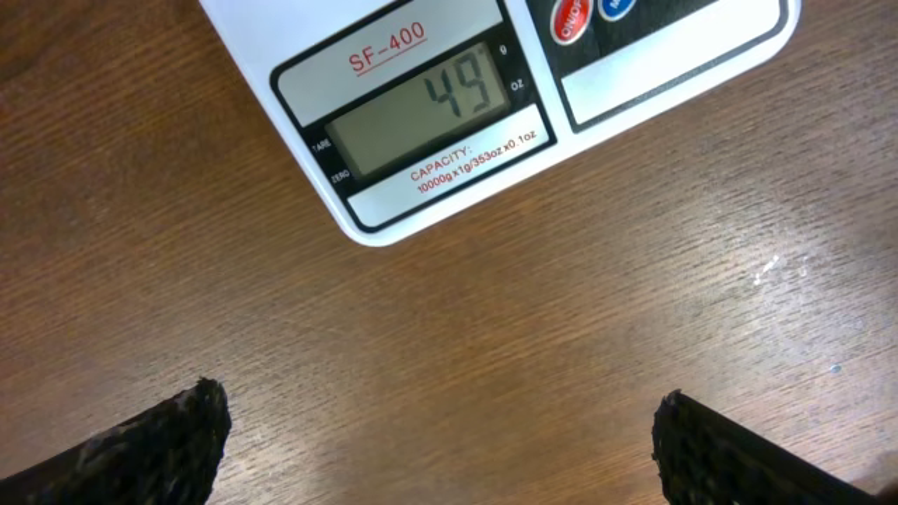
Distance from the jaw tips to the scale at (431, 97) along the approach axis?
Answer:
69 millimetres
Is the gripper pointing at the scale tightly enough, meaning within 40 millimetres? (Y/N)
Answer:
N
